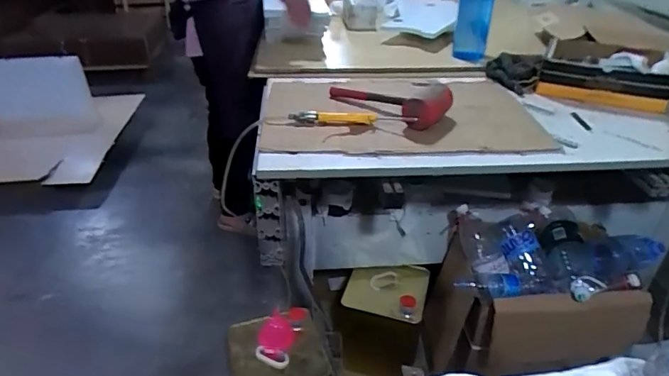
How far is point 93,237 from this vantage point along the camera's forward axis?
2.38 metres

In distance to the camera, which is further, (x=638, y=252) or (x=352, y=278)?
(x=352, y=278)

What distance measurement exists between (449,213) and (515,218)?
0.19 metres

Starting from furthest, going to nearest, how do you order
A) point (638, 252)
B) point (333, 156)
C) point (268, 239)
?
point (638, 252) → point (268, 239) → point (333, 156)

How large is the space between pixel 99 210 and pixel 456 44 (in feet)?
6.59

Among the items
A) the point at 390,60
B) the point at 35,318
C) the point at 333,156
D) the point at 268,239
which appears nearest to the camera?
the point at 333,156

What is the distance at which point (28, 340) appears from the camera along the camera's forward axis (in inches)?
68.97

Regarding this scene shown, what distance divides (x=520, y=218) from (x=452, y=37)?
0.73 meters

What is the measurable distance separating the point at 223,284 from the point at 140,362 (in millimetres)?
393

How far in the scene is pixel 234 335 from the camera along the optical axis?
1.30 m

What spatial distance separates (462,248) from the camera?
1.31m

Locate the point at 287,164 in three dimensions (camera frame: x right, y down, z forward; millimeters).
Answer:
(-98, -48, 968)

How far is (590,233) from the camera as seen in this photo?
4.555 ft

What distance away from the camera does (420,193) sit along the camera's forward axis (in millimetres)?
1395

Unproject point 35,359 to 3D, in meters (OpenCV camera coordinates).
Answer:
(-1.053, 0.605, 1.646)

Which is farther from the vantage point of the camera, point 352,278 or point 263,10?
point 263,10

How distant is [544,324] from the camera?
121.0cm

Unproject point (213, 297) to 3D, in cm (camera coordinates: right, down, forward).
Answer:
(-45.8, 41.5, 176.5)

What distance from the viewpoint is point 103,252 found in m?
2.22

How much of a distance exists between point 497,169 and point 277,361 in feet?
2.47

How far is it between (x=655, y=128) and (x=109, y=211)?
99.48 inches

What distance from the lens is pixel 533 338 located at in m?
1.24

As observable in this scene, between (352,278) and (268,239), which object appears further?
(352,278)
